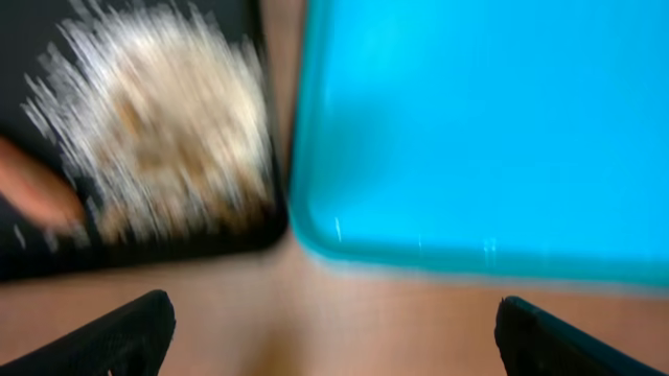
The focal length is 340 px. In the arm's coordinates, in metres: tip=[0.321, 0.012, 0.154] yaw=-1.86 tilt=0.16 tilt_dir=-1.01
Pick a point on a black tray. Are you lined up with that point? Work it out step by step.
Black tray: pixel (22, 21)
Spot straight below the gripper: (311, 165)
Gap right in the image ≈ -0.163 m
Gap up in the image ≈ 0.089 m
Image right, in the arm's axes = (cos(yaw), sin(yaw)) = (cos(-1.86), sin(-1.86)) = (-0.285, -0.958)
Image up, in the arm's axes = (-sin(yaw), cos(yaw)) = (0.958, -0.285)
Move = gap right × image right + gap up × image up = -0.163 × (-0.285, -0.958) + 0.089 × (0.958, -0.285) = (0.132, 0.131) m
Goal = tip + move = (0.321, 0.012) + (0.132, 0.131) = (0.453, 0.143) m
Distance to move = √(0.132² + 0.131²) = 0.186 m
Lined up (within 0.02 m)? 0.186 ≥ 0.02, so no
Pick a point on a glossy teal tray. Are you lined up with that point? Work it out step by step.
Glossy teal tray: pixel (482, 150)
Spot straight below the gripper: (311, 165)
Gap right in the image ≈ 0.128 m
Gap up in the image ≈ 0.009 m
Image right, in the arm's axes = (cos(yaw), sin(yaw)) = (cos(-1.86), sin(-1.86)) = (-0.285, -0.958)
Image up, in the arm's axes = (-sin(yaw), cos(yaw)) = (0.958, -0.285)
Move = gap right × image right + gap up × image up = 0.128 × (-0.285, -0.958) + 0.009 × (0.958, -0.285) = (-0.028, -0.125) m
Goal = tip + move = (0.321, 0.012) + (-0.028, -0.125) = (0.293, -0.113) m
Distance to move = √((-0.028)² + (-0.125)²) = 0.128 m
Lined up (within 0.02 m)? 0.128 ≥ 0.02, so no
